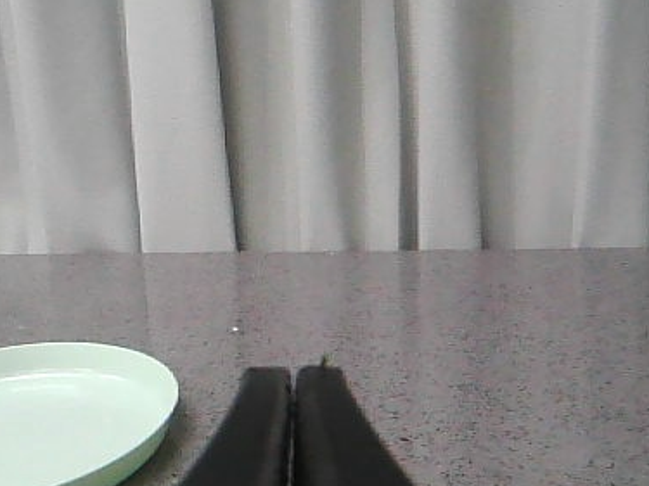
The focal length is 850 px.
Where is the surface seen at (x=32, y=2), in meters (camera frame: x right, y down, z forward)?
(-0.273, -0.226, 0.789)

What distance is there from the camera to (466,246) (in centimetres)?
84.5

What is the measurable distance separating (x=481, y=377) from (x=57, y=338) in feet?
0.958

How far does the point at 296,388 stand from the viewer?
0.110m

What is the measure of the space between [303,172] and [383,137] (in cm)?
8.8

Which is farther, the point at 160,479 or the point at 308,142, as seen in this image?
the point at 308,142

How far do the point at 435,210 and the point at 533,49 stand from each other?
18.0 centimetres

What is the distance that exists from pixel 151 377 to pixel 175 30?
0.404 metres

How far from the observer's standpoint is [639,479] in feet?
1.339

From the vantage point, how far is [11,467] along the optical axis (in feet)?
1.415

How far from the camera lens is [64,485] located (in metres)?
0.381

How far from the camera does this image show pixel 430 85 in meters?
0.821

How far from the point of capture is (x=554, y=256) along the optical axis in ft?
2.569

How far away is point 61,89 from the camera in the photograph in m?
0.811

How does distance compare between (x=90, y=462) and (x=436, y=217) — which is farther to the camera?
(x=436, y=217)

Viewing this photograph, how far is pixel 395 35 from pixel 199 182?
0.237 metres

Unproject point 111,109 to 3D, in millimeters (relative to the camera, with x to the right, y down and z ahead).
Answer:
(-206, -130, 822)

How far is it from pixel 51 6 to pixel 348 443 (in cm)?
78.5

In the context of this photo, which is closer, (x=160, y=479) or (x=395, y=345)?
(x=160, y=479)

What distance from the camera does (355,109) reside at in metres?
0.841

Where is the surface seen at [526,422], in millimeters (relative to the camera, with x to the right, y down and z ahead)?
(108, 96, 465)

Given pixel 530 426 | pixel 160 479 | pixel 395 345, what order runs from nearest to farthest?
1. pixel 160 479
2. pixel 530 426
3. pixel 395 345

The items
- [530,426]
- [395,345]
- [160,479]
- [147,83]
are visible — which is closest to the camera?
[160,479]
